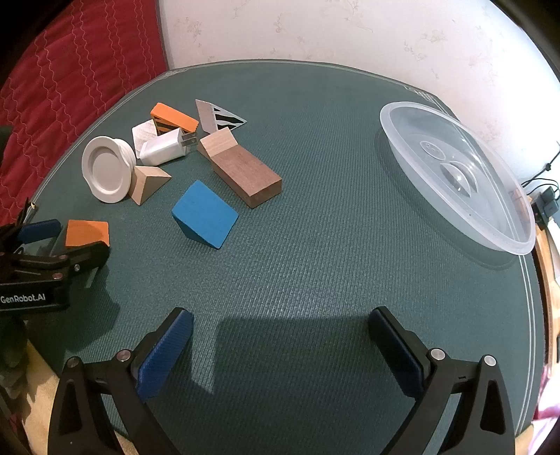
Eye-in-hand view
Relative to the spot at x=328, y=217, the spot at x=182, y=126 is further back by five centimetres.
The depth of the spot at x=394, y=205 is fifteen centimetres.
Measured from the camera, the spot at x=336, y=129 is twenty centimetres away.
